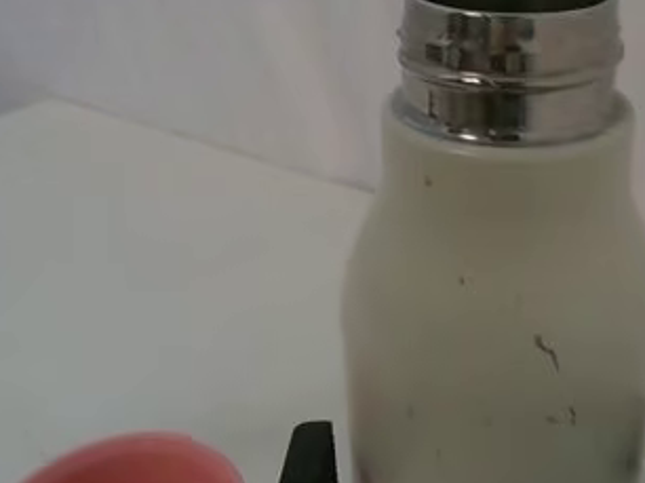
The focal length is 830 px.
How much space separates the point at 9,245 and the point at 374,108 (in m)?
0.24

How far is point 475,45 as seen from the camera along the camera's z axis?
0.458ft

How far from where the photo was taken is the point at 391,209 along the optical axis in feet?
0.54

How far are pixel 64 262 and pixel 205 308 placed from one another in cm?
11.1

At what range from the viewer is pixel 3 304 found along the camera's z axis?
504 millimetres

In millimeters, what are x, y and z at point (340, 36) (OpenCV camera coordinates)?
(11, -128, 518)

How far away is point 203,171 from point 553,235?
0.51 meters

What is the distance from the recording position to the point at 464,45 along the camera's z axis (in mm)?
140

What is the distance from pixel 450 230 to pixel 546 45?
0.04 metres

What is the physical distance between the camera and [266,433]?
1.273 feet

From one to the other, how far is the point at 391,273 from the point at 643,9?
0.29m

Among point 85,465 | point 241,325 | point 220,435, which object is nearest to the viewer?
point 85,465

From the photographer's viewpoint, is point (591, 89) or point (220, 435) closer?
point (591, 89)

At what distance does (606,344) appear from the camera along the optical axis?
0.506 feet

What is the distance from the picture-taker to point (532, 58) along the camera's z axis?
5.42 inches

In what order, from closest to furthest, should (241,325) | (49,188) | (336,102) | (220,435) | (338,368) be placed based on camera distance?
(220,435)
(338,368)
(241,325)
(336,102)
(49,188)

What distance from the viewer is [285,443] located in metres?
0.38

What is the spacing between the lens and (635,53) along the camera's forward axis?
15.63 inches

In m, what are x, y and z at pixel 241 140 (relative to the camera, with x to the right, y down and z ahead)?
(-0.058, -0.075, 0.628)

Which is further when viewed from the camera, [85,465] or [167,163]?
[167,163]

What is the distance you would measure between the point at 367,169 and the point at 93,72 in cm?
27.0

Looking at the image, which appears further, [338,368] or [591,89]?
[338,368]

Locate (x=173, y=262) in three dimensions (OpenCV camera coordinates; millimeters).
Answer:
(-88, 12, 528)
